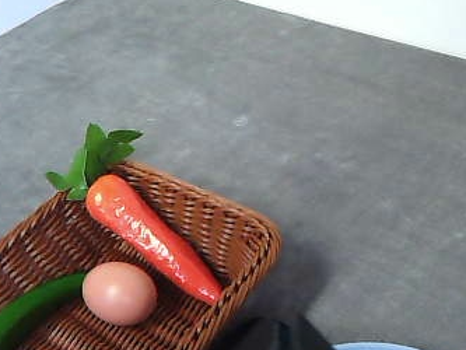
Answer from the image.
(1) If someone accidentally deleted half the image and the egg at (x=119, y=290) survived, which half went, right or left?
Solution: Right
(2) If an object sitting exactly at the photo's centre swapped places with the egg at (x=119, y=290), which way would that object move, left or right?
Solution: Left
